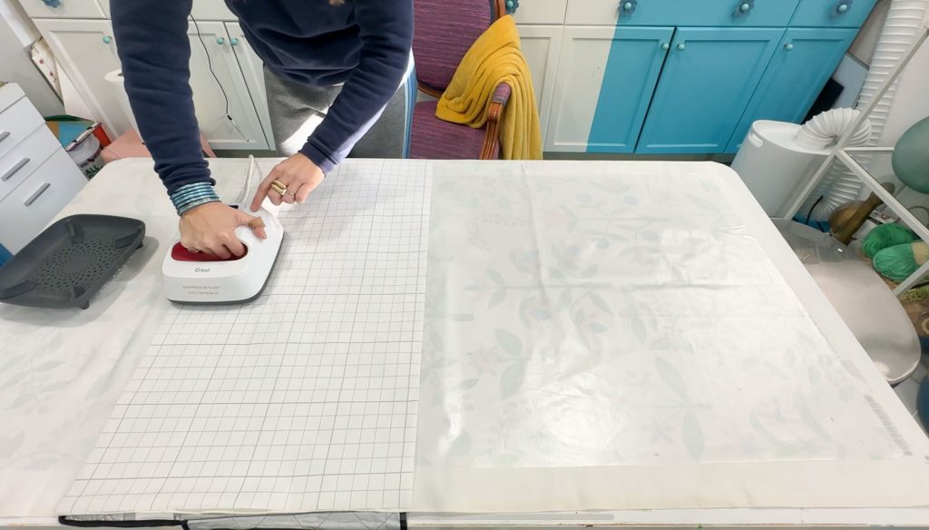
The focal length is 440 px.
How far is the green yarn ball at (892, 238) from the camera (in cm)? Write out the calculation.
Edge pixels: (862, 251), (913, 231)
Actual size ≈ 19.6 cm
Size in pixels = √((913 − 862)² + (251 − 231)²) = 55 px
Depth = focal length × actual size / size in pixels = 440 × 19.6 / 55 = 156.8 cm
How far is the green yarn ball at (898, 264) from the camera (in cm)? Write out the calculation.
Edge pixels: (871, 260), (925, 260)
Actual size ≈ 18.2 cm
Size in pixels = 925 − 871 = 54 px
Depth = focal length × actual size / size in pixels = 440 × 18.2 / 54 = 148.3 cm
